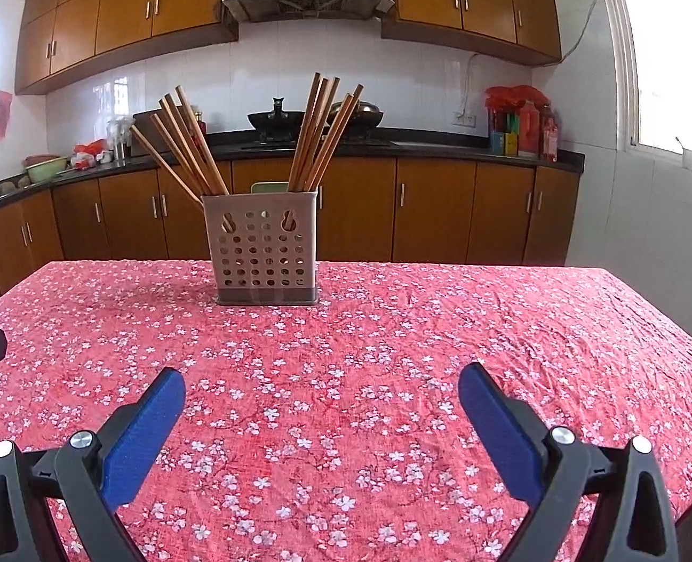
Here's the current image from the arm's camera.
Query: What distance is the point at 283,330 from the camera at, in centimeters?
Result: 37 cm.
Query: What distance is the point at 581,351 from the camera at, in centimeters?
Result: 32 cm.
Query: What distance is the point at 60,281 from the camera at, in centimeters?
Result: 43 cm.
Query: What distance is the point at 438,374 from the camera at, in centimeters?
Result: 30 cm.
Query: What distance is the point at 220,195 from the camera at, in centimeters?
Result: 34 cm.
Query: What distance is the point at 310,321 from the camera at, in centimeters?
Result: 38 cm.
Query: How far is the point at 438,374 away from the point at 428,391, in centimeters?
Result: 3 cm.
